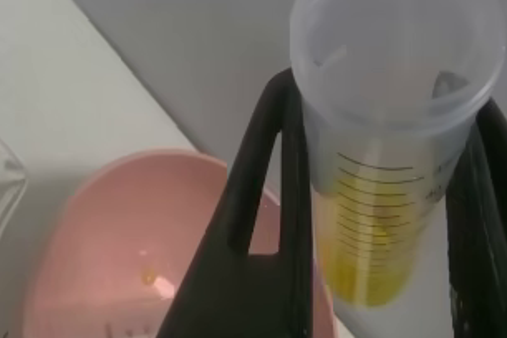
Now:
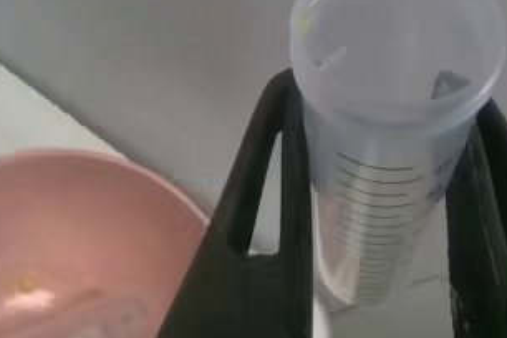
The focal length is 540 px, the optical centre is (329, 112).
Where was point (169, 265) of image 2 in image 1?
hidden
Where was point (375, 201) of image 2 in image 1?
moved
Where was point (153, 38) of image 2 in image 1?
hidden
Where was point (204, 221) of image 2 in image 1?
hidden
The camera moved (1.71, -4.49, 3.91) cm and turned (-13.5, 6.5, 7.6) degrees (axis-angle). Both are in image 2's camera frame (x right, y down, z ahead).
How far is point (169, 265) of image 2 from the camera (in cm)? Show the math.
Same point in image 1: hidden, so can't triangulate
Depth by eye ≈ 25.5 cm
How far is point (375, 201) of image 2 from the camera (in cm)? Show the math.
Same point in image 1: it moved, so can't triangulate
Depth by eye ≈ 11.2 cm
